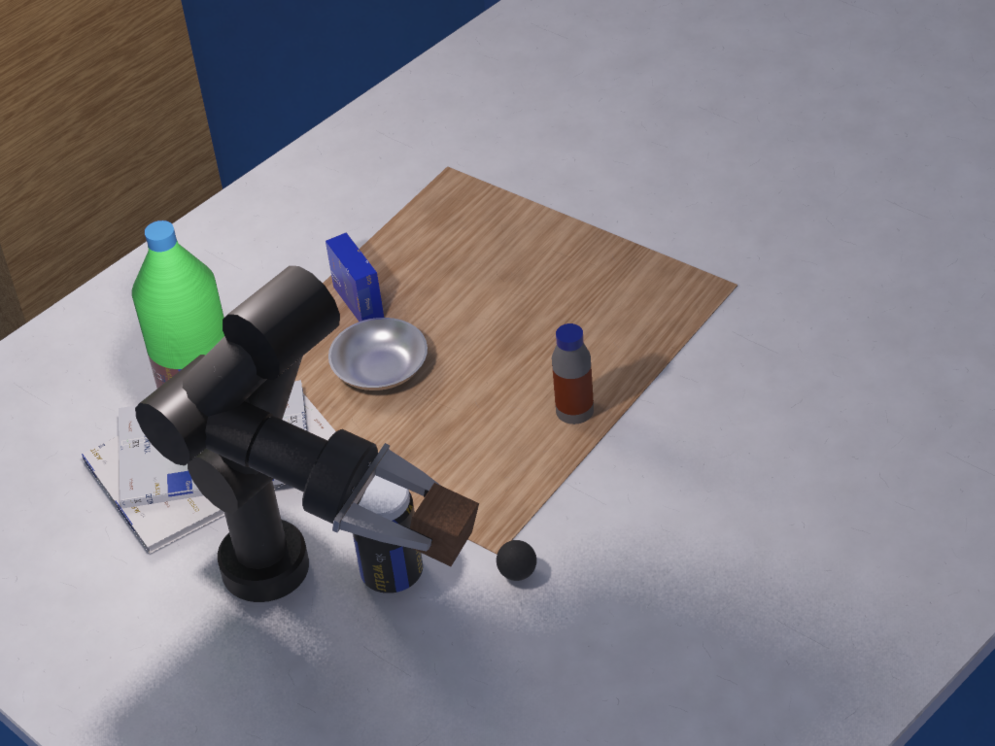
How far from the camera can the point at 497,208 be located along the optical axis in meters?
2.62

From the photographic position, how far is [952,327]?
2.42 meters

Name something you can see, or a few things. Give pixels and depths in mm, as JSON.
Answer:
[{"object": "cube", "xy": [445, 523], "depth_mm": 1875}, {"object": "bottle", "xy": [572, 376], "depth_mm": 2300}]

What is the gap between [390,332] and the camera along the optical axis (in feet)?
8.08

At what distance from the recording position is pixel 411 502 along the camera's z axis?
2.15 meters

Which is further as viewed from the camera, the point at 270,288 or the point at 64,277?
the point at 64,277

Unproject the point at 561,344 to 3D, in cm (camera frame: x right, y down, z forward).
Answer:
(6.9, -3.1, 227.9)

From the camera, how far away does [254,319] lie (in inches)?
72.13

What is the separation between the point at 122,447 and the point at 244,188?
0.48 meters

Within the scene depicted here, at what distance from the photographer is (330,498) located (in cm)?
188.1

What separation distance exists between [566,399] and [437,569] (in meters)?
0.25

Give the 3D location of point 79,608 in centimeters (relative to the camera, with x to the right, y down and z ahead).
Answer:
(-44.4, 25.0, 222.3)

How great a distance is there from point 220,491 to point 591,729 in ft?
1.44

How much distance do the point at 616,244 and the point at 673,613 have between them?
57.2 cm

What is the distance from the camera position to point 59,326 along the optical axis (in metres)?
2.54

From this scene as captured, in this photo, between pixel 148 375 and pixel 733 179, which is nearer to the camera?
pixel 148 375

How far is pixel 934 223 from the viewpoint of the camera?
254.7 cm

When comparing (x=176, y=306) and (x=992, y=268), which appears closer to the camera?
(x=176, y=306)
